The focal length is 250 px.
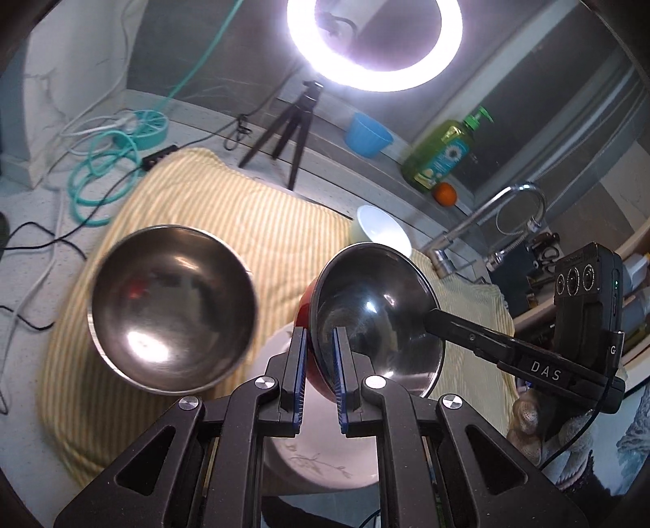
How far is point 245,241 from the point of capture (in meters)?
0.30

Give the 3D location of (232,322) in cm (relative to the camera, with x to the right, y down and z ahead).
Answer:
(-7.4, 4.5, 19.6)

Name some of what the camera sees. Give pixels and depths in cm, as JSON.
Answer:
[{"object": "bowl", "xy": [373, 308], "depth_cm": 18.1}, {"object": "yellow-striped cloth", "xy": [243, 226], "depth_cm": 31.2}]

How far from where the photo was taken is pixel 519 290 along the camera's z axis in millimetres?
582

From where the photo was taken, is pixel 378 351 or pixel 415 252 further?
pixel 415 252

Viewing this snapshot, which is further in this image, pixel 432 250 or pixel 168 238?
pixel 432 250

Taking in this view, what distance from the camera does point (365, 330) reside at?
174mm

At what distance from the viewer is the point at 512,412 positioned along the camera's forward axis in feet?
1.40

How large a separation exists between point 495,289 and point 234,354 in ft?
2.36

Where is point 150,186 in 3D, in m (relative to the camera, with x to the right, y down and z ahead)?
(-0.221, -0.107, 0.257)

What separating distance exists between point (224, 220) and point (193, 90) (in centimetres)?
32.3

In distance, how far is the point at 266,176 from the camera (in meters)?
0.44

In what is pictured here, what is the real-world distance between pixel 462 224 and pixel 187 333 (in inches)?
19.59

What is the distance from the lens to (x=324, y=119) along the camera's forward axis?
0.52 metres

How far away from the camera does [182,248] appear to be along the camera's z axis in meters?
0.20

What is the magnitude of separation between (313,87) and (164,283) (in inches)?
13.22

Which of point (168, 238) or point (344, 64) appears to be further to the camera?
point (344, 64)

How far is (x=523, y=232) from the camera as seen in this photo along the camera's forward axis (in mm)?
447
